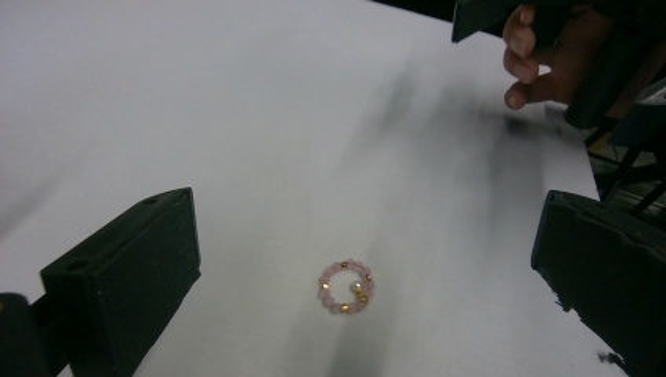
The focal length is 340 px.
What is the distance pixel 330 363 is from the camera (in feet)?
0.475

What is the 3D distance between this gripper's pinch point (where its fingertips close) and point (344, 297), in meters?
0.067

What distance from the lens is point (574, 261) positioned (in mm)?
73

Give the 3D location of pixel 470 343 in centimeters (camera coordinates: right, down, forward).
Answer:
(6.4, 7.3, 15.9)

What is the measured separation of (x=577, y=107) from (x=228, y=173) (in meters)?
0.241

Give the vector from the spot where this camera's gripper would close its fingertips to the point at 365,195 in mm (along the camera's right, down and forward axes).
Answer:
(10, -3, 92)

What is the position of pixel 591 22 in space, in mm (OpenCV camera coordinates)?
(162, -104, 212)

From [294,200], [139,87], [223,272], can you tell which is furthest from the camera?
[139,87]

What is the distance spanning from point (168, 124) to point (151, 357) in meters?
0.141

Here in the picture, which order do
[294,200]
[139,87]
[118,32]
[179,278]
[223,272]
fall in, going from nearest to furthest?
[179,278] < [223,272] < [294,200] < [139,87] < [118,32]

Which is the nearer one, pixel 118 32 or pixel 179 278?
pixel 179 278

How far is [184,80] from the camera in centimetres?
25.0

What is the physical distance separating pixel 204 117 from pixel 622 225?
0.733 feet

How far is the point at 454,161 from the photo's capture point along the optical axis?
237 millimetres

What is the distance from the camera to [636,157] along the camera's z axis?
79.9 cm

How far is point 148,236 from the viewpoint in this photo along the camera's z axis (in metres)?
0.068

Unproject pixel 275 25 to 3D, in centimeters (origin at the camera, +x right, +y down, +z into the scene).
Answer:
(-5.4, -15.3, 31.9)

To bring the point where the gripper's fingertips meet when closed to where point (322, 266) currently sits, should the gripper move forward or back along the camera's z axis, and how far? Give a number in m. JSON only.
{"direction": "forward", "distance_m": 0.059}

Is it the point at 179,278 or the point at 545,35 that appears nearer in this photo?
the point at 179,278

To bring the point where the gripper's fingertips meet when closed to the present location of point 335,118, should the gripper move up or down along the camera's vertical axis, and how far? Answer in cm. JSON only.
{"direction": "up", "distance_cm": 5.8}

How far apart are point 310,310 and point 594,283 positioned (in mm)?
116

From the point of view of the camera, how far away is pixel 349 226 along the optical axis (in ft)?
0.623

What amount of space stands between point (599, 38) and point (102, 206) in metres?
0.310

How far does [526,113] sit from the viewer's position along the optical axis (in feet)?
0.944

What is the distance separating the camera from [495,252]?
7.62 inches

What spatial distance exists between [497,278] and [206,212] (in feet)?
0.525

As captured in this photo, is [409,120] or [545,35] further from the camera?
[409,120]
